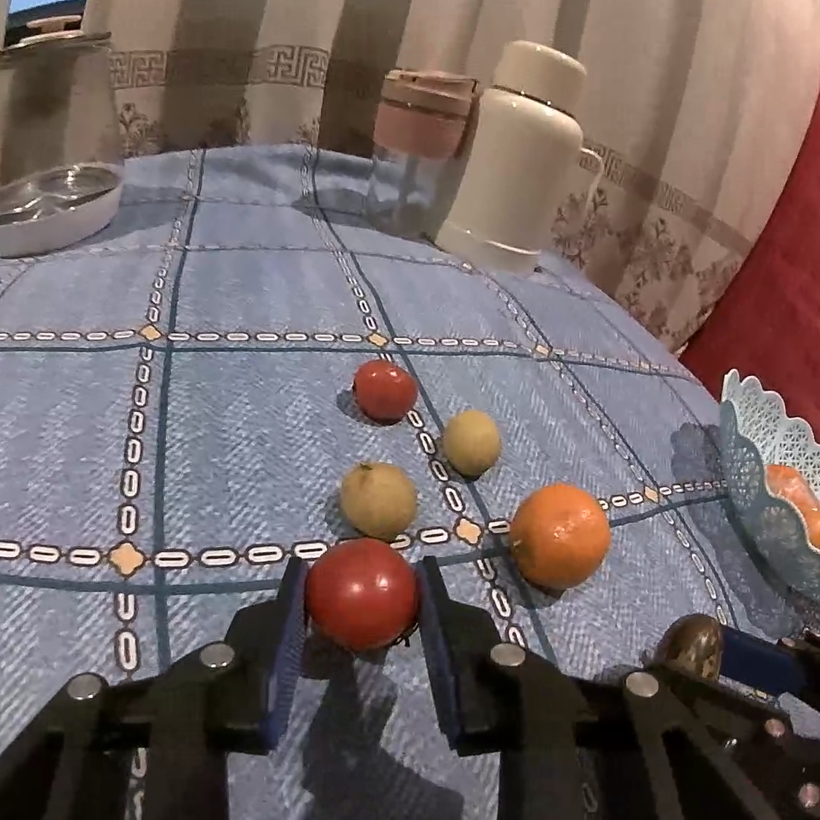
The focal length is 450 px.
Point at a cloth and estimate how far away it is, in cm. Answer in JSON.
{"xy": [39, 469], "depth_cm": 14.3}
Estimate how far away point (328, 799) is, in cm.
9.4
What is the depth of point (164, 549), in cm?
13.9
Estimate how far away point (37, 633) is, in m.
0.10
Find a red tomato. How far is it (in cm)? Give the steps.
Position in the image: (360, 587)
Opposite edges: (325, 553), (400, 635)
Size in pixels = √((400 - 325)² + (635 - 553)²) = 111 px
Physical size ≈ 2.8 cm
Depth = focal length × physical size / size in pixels = 450 × 2.8 / 111 = 11.4 cm
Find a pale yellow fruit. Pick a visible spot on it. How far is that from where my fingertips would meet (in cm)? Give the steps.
Where the fingertips would meet: pixel (360, 572), depth ≈ 13.1 cm
Pale yellow fruit: pixel (469, 442), depth ≈ 18.4 cm
Ahead = object depth - fingertip depth = 18.4 - 13.1 = 5.3 cm
Right of the fingertips ≈ 4.5 cm
Down from the fingertips ≈ -4.0 cm
Total distance = √(ahead² + right² + down²) = √(5.3² + 4.5² + (-4.0)²) = 8.0 cm
